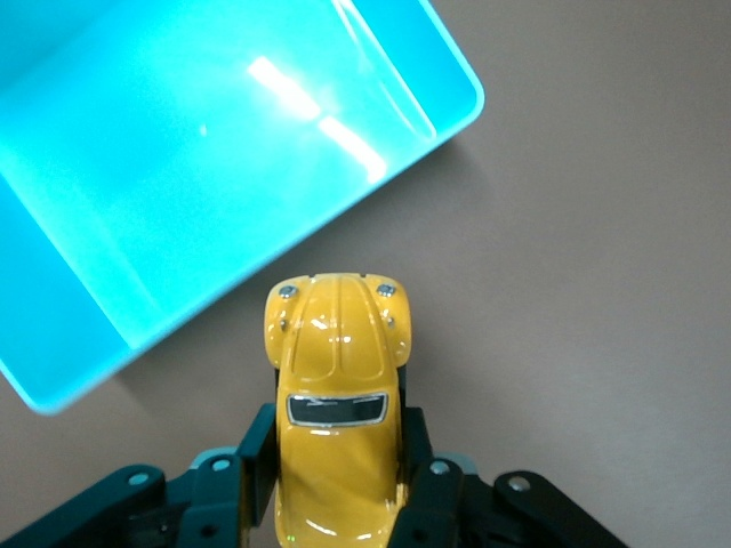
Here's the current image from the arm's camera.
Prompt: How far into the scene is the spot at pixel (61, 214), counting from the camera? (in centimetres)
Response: That's 34.9 cm.

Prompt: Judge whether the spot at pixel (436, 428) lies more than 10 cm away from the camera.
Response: Yes.

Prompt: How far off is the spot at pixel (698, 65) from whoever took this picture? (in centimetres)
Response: It's 33.6 cm away.

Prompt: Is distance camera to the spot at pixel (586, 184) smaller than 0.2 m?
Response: No.

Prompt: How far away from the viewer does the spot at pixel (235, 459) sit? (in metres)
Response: 0.118 m from the camera.

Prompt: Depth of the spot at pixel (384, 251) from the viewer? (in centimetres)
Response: About 35.0 cm from the camera.

